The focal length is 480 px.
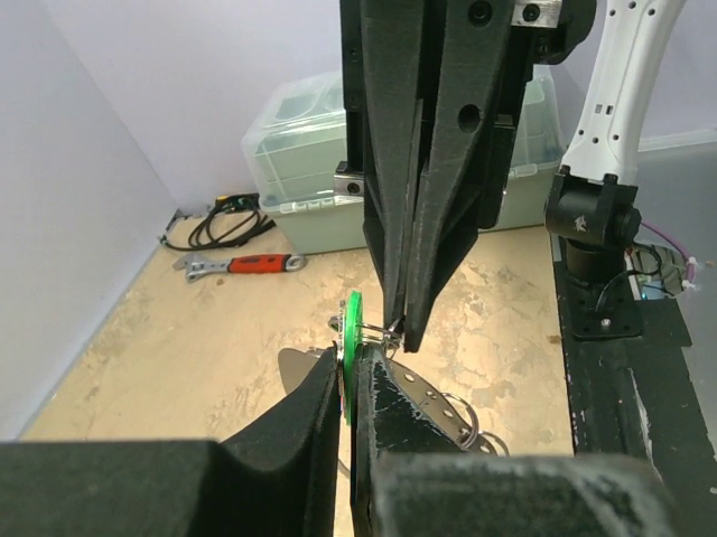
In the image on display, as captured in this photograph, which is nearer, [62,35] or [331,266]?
[331,266]

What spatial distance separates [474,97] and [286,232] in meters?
0.594

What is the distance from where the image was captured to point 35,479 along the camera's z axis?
0.107 ft

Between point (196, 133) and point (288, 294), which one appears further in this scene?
point (196, 133)

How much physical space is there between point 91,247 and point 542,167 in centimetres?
73.8

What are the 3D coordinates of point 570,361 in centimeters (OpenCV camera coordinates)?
(22.7, 10.0, 50.2)

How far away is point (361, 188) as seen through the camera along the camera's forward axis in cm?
22.3

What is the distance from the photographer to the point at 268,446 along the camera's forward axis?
0.242 feet

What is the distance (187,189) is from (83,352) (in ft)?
1.299

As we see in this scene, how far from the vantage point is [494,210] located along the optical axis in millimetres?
211

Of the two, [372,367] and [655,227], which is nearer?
[372,367]

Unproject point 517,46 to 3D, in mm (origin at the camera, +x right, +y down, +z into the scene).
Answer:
(60, -84, 178)

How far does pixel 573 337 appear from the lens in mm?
521

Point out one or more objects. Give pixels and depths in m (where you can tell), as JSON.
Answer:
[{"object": "keyring", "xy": [472, 415]}, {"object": "green-headed key", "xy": [352, 330], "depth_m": 0.132}]

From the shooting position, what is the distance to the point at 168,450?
0.112 feet

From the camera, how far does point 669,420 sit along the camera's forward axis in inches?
16.72

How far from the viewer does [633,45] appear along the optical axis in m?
0.424

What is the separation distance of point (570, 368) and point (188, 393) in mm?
474
